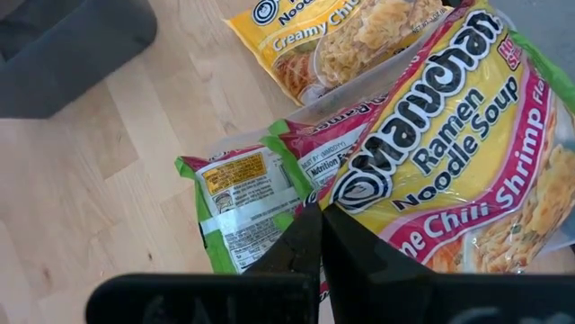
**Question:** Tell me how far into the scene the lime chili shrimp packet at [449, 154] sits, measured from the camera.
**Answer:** Maybe 11.0 centimeters.

